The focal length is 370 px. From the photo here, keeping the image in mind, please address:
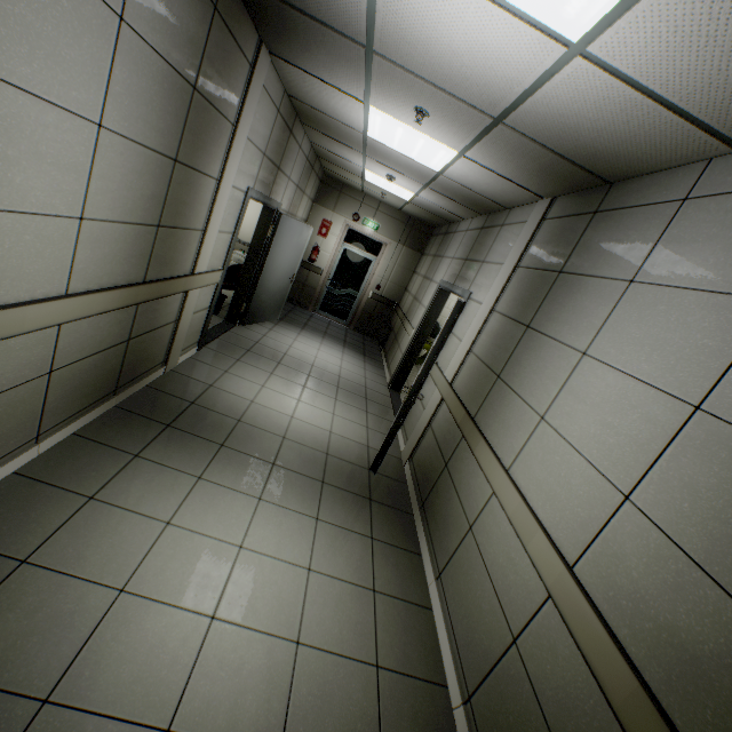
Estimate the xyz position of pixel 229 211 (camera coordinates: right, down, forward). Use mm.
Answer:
(-1501, -1702, 4020)

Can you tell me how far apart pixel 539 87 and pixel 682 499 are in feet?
7.21

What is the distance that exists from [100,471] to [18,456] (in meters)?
0.45

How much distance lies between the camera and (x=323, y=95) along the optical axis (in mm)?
3715

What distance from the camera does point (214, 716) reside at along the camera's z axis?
65.2 inches

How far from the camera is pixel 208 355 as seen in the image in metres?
4.94

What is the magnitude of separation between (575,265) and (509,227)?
6.10 ft

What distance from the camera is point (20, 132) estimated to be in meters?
1.50

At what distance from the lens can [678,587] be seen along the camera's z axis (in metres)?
1.34

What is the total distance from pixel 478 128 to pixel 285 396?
3.55 meters

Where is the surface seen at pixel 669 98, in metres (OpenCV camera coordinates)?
(1.40, -1.23, 1.69)

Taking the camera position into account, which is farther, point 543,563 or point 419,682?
point 419,682

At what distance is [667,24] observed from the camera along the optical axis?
4.42 feet

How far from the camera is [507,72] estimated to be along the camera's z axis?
6.68 feet

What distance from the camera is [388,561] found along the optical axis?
2.96 meters

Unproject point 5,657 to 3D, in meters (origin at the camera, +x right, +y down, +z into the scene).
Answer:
(-1.52, 1.23, 1.54)

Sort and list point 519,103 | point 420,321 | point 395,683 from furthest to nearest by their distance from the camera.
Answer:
point 420,321 → point 519,103 → point 395,683

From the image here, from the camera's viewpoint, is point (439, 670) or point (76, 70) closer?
point (76, 70)

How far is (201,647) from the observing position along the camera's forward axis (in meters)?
1.87

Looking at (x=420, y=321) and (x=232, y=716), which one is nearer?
(x=232, y=716)

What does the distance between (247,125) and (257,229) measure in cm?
252

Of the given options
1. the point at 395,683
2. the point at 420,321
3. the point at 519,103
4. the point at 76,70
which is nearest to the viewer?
the point at 76,70

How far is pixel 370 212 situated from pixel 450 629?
8.86 meters
